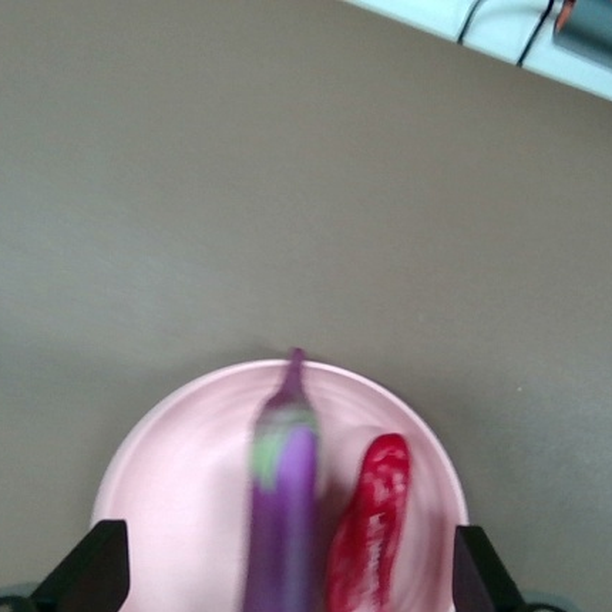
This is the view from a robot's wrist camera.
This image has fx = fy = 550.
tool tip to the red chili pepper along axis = 10.9 cm
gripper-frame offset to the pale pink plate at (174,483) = left by 7.5 cm, then down by 2.6 cm, then forward by 14.3 cm
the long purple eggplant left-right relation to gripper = left
